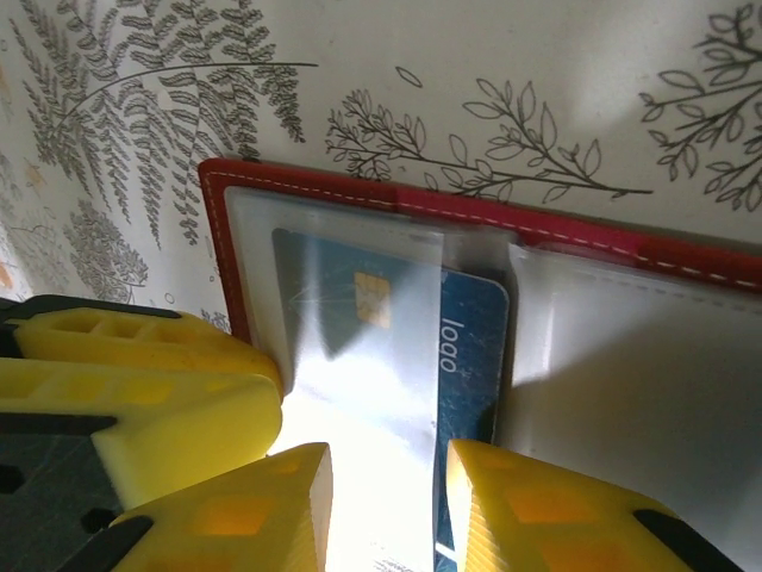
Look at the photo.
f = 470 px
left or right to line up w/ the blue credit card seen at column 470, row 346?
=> right
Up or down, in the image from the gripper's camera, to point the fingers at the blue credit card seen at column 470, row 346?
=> up
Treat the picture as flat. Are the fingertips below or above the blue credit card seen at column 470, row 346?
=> below
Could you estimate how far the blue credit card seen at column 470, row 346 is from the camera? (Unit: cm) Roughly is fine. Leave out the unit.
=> 9
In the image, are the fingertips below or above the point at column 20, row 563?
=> above
